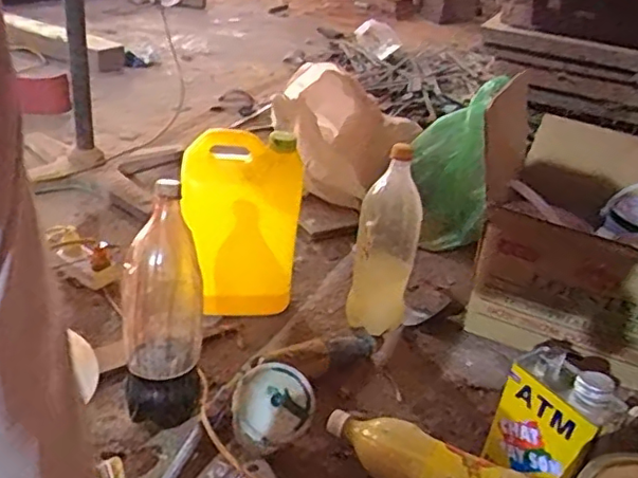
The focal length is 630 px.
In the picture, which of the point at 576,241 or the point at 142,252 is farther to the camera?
the point at 576,241

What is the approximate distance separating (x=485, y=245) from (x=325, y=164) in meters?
0.48

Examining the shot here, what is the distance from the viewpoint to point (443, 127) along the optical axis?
4.762ft

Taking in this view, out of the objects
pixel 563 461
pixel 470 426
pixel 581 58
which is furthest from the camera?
pixel 581 58

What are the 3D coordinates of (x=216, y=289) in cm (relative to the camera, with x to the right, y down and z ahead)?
(-16.3, 8.0, 101.2)

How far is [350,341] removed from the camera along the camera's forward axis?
981 millimetres

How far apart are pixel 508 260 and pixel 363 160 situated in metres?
0.50

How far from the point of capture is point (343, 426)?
31.02 inches

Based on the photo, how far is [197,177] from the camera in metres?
0.96

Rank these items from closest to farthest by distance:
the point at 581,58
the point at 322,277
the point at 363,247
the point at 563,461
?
the point at 563,461 → the point at 363,247 → the point at 322,277 → the point at 581,58

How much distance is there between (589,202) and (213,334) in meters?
0.77

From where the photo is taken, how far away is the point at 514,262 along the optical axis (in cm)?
96.7

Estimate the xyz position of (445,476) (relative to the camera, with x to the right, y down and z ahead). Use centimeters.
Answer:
(14.2, 26.6, 70.3)

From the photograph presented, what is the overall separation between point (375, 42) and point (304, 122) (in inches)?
57.97

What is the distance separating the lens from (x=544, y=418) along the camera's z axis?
0.71 m

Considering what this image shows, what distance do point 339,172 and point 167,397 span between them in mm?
681

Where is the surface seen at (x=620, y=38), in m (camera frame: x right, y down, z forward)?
(0.964, -0.641, 1.980)

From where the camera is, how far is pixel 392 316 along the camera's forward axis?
105.0 centimetres

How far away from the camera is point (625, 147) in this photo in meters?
1.47

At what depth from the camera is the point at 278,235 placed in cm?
97.7

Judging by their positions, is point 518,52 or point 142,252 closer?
point 142,252

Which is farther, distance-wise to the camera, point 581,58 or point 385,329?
point 581,58

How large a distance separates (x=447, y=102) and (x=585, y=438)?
1550 millimetres
